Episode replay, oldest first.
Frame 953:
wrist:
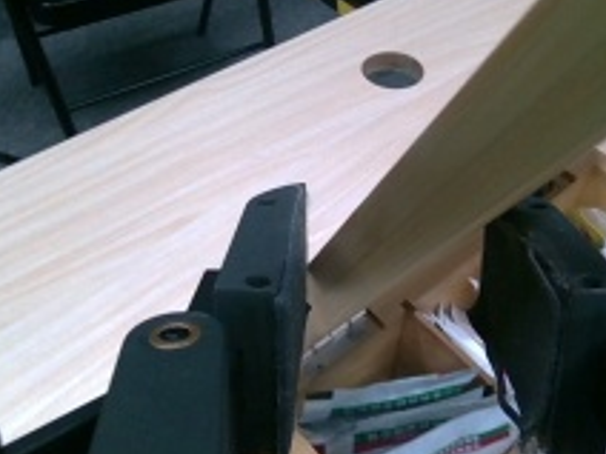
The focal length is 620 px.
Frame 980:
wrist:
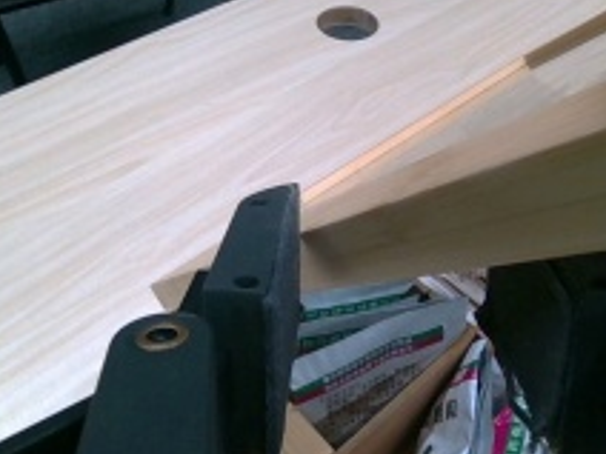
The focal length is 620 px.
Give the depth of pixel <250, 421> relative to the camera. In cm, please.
8.0 centimetres.
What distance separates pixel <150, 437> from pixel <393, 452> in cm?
20.1 centimetres.
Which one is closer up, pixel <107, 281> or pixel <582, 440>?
Pixel <582, 440>.
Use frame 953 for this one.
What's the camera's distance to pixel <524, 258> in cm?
8.4 centimetres.
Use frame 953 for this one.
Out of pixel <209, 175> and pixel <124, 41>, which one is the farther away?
Pixel <124, 41>.
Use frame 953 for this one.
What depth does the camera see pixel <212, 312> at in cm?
7.9 centimetres.
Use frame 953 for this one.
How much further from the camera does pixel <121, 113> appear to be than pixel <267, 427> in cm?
131.6 centimetres.
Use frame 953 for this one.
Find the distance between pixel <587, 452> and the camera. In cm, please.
7.8 centimetres.
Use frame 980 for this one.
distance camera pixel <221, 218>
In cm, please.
35.9 centimetres.
